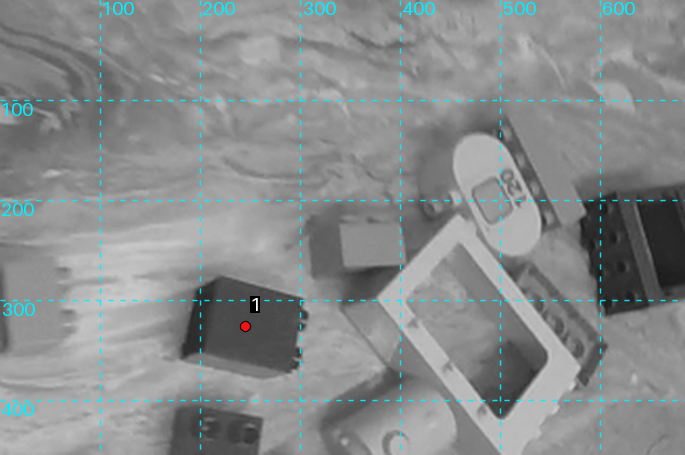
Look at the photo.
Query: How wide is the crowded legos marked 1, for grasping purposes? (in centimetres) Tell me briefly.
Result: Just about 4.6cm.
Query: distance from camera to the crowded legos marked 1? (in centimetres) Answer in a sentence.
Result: I'd say 32.5cm.
